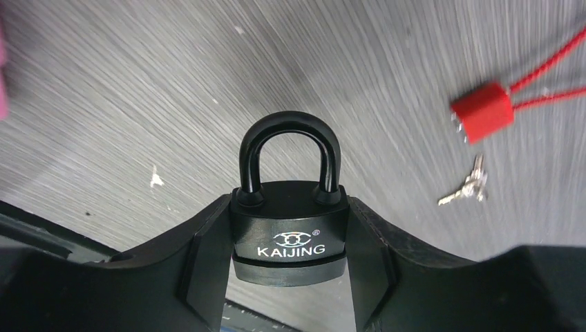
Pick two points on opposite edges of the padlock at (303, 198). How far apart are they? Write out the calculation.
True size ≈ 5.2 cm
Edge pixels: (231, 198), (347, 198)
Size in the image = 347 − 231 = 116 px
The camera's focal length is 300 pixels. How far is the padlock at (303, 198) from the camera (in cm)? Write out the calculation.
Distance = focal length × true size / size in the image = 300 × 5.2 / 116 = 13.4 cm
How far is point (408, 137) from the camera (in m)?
0.222
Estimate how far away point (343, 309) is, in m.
0.454
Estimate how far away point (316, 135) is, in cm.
11.3
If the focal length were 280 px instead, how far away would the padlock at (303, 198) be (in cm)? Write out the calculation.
Distance = focal length × true size / size in the image = 280 × 5.2 / 116 = 12.6 cm
